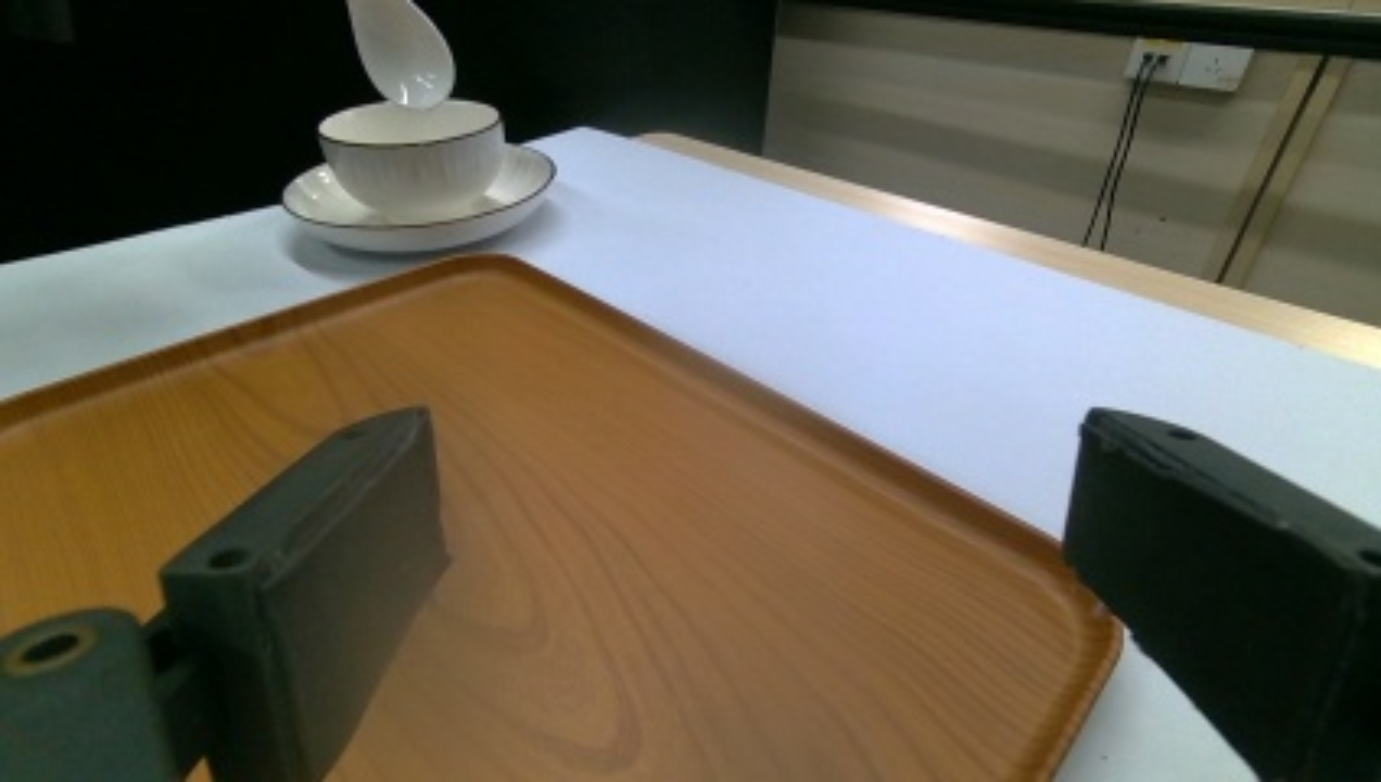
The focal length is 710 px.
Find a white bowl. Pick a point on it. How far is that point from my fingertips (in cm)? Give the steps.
Where the fingertips would meet: pixel (745, 431), depth ≈ 11.2 cm
White bowl: pixel (415, 158), depth ≈ 41.4 cm
Ahead = object depth − fingertip depth = 41.4 − 11.2 = 30.2 cm
Right of the fingertips ≈ -17.0 cm
Down from the fingertips ≈ -14.3 cm
Total distance = √(ahead² + right² + down²) = √(30.2² + (-17.0)² + (-14.3)²) = 37.5 cm
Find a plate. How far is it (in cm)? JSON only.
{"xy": [333, 216], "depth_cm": 45.9}
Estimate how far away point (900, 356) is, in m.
0.347
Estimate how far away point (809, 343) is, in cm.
35.7
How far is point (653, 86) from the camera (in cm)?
112.2
